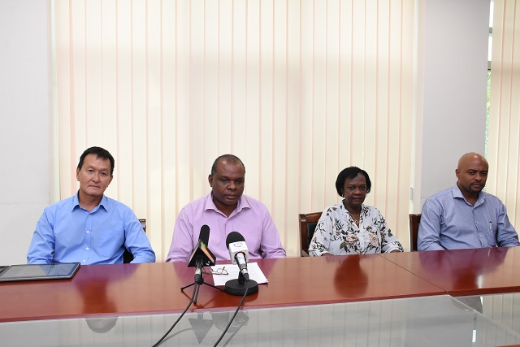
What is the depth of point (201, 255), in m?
1.59
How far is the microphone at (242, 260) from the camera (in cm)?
163.3
